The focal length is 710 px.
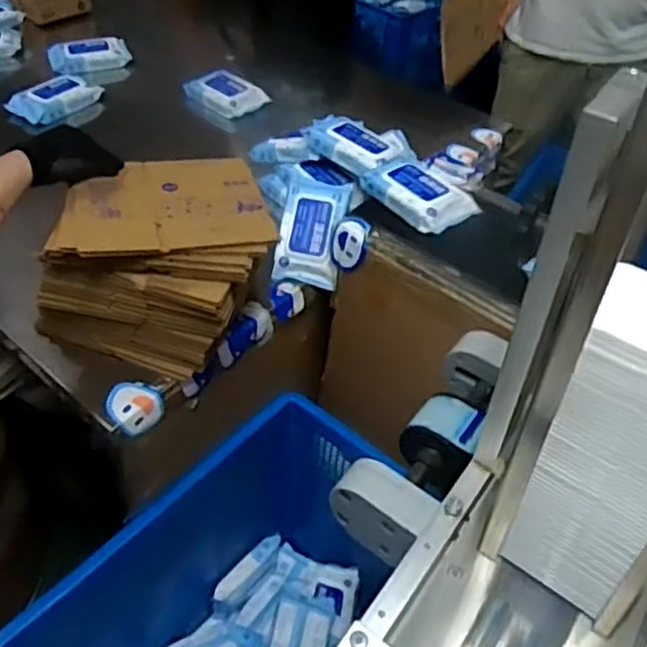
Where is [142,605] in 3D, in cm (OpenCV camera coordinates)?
(-30.3, 45.9, 124.3)

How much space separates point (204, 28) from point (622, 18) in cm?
102.1

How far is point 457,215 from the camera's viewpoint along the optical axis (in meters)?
1.08

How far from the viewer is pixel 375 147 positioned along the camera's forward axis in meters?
1.15

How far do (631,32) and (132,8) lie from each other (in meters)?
1.33

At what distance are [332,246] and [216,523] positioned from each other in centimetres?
55.5

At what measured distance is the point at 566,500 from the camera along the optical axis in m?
0.54

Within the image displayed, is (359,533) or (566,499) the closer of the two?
(566,499)

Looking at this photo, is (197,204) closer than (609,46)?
Yes

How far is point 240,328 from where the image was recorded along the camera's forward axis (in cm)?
103.5

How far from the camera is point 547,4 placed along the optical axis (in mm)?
1588

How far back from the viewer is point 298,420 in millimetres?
1320

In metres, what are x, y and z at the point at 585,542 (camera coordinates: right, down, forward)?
(0.194, 0.157, 0.552)

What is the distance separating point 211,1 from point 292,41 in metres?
0.23

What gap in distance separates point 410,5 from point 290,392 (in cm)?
185.1

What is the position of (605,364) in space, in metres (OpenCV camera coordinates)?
(0.170, 0.021, 0.435)

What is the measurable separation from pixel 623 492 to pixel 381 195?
0.69m

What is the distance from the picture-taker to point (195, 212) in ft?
3.03

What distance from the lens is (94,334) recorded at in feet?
3.18

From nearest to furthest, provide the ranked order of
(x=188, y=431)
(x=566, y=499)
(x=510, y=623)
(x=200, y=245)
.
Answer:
(x=566, y=499) → (x=510, y=623) → (x=200, y=245) → (x=188, y=431)

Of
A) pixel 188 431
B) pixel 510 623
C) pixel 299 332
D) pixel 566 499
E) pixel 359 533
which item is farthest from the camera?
pixel 299 332

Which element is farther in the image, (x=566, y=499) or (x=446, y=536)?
(x=446, y=536)

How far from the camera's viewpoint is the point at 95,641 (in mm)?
1177
